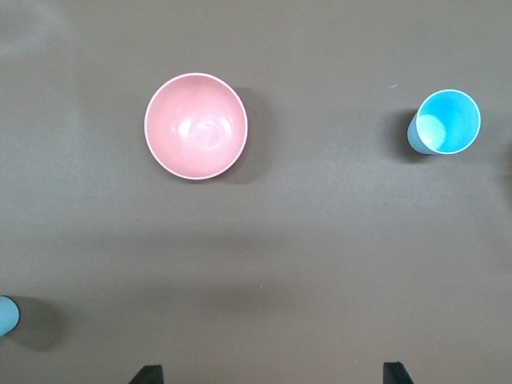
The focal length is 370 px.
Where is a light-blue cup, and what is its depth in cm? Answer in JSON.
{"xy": [446, 124], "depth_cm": 50.7}
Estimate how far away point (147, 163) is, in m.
0.534
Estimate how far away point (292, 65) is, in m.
0.518
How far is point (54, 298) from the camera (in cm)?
55.4
